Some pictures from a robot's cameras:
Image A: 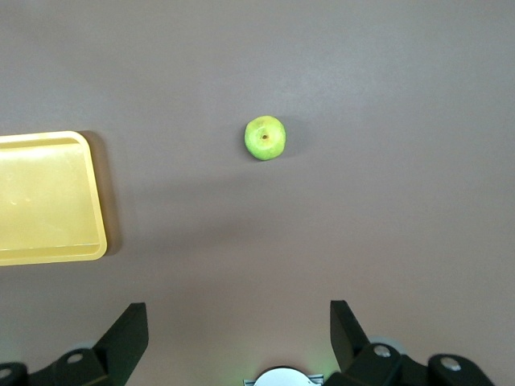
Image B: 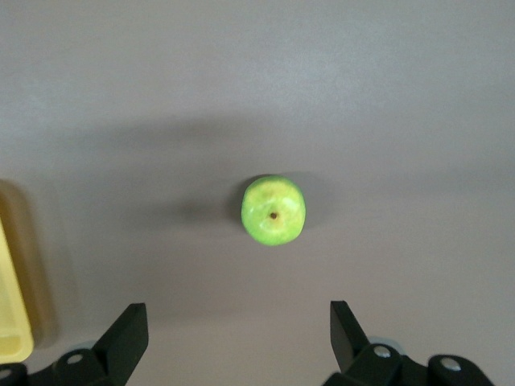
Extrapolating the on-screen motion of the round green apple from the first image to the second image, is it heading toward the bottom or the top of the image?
the bottom
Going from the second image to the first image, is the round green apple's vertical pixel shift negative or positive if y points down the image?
negative
